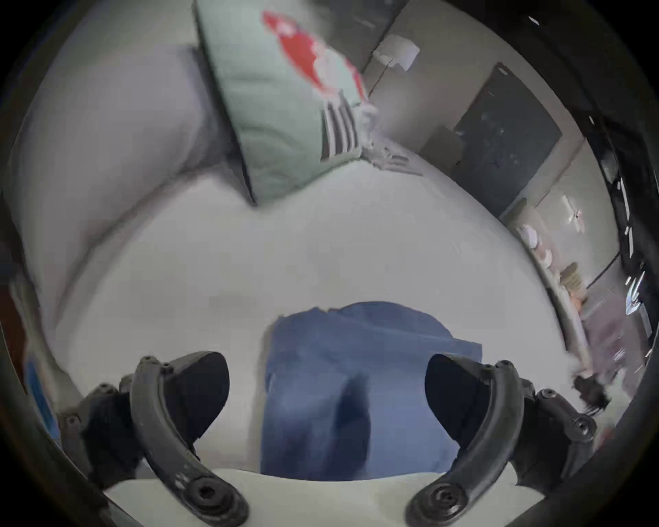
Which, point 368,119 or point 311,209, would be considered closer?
point 311,209

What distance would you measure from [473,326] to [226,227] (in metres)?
0.410

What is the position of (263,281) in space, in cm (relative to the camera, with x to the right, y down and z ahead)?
(-6.9, 1.9, 19.5)

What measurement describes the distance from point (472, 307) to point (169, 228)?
491 mm

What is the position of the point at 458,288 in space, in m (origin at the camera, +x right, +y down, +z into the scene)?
(0.241, 0.047, 0.314)

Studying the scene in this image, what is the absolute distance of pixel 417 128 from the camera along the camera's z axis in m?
1.983

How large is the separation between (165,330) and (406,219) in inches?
17.04

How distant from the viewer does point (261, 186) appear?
0.792 feet

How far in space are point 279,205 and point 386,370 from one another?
0.820ft

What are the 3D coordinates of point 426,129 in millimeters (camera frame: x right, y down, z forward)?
(1256, -1750, 1959)

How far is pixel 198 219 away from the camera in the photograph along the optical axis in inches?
8.15

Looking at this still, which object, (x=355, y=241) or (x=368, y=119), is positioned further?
(x=368, y=119)

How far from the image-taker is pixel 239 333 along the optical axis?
0.157 m

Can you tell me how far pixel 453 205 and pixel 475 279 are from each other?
0.418 m

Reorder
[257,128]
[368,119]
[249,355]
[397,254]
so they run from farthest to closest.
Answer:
[368,119] → [397,254] → [257,128] → [249,355]

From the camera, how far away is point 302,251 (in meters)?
0.237

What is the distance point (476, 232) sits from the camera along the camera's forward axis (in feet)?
1.915

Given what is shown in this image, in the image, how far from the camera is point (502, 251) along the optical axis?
627 millimetres

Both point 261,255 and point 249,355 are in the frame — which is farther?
point 261,255

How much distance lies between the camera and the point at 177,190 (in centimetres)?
21.8

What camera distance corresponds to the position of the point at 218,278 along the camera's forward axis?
178mm

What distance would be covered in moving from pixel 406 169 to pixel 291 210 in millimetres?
560

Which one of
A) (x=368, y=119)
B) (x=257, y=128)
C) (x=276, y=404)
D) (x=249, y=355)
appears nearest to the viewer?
(x=276, y=404)
